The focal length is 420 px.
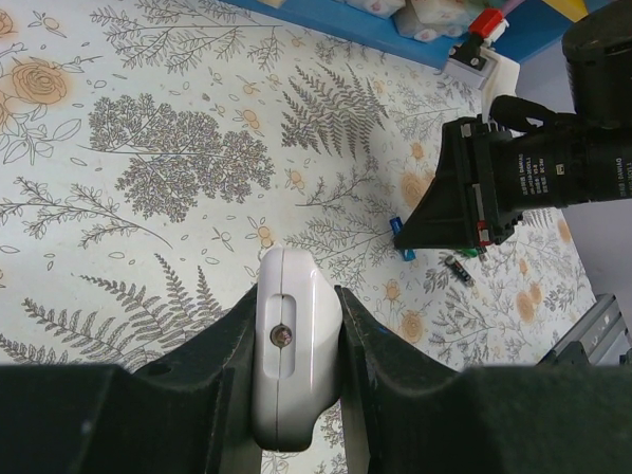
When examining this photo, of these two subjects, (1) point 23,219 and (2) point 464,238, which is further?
(2) point 464,238

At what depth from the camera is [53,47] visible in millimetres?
248

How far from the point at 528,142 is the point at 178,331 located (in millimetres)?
271

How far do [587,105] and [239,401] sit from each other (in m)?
0.27

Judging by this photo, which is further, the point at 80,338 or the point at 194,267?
the point at 194,267

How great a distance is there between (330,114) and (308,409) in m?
0.34

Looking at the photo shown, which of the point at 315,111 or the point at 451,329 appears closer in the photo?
the point at 315,111

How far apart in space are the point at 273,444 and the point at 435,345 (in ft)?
1.08

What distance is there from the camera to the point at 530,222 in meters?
0.59

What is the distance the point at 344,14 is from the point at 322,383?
16.71 inches

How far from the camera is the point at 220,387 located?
6.4cm

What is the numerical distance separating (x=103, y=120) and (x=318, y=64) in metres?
0.22

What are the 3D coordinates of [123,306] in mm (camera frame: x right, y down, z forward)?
(-110, 39, 232)

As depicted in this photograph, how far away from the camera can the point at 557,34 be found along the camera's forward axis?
0.54 m

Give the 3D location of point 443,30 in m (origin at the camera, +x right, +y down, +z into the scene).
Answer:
(0.153, -0.248, 0.501)

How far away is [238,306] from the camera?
11.9 cm

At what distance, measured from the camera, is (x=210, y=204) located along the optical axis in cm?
28.5

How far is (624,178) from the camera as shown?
26.4 cm

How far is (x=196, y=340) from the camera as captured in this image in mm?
93

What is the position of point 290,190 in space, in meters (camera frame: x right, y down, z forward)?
(-0.021, -0.037, 0.332)

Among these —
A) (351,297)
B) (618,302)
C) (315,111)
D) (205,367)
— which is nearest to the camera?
(205,367)

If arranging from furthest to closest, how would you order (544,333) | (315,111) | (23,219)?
(544,333) → (315,111) → (23,219)

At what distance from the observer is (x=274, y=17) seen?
1.240 feet
